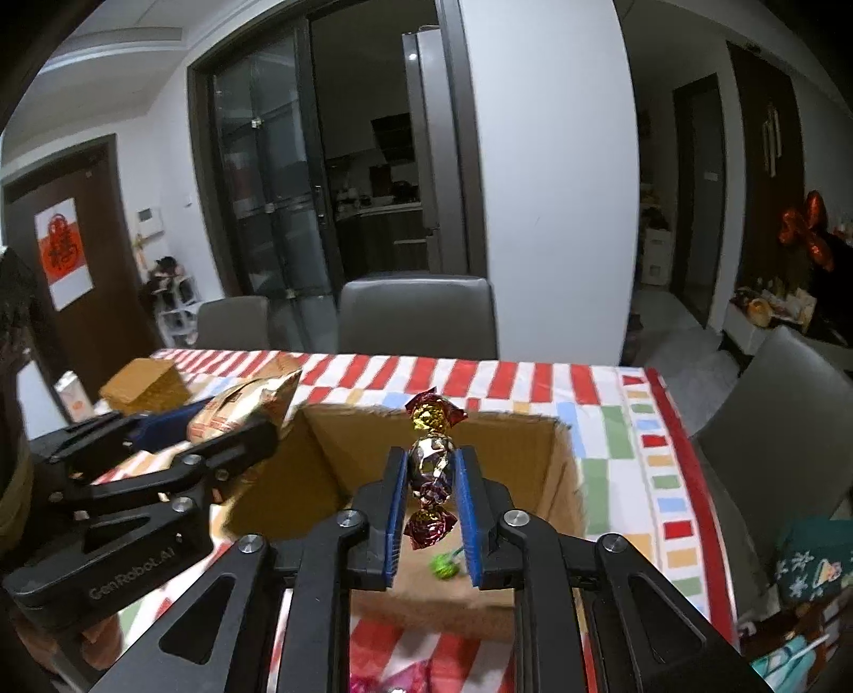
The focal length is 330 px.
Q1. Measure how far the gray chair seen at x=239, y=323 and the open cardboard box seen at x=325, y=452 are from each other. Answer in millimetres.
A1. around 661 mm

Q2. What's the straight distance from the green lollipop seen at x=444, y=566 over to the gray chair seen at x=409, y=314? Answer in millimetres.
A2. around 541 mm

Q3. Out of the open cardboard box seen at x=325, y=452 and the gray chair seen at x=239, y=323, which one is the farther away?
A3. the gray chair

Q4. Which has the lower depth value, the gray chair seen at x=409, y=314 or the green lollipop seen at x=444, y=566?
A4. the green lollipop

